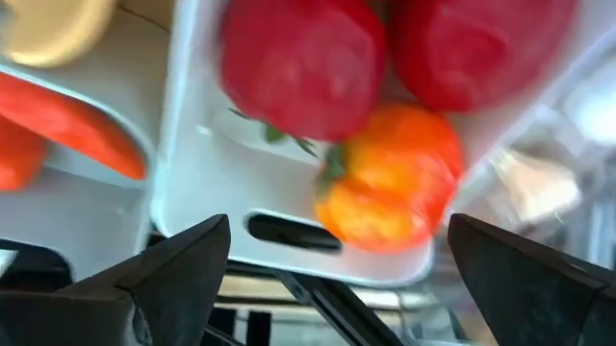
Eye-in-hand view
What width must the gripper clear to close on the orange pepper in cm? Tell me briefly.
About 5.5 cm.
How far does the orange pepper lie from the point of view of this shot in cm? Tell me briefly.
Approximately 14.0 cm.
